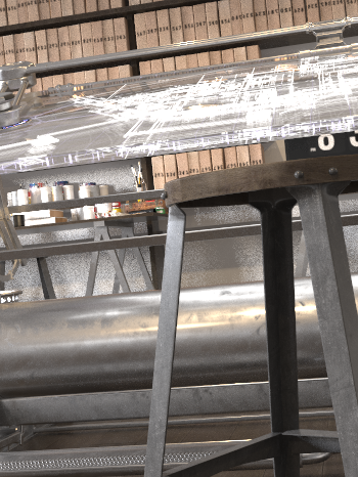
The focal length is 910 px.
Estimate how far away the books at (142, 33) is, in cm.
530.5
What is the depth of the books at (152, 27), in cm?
528.7
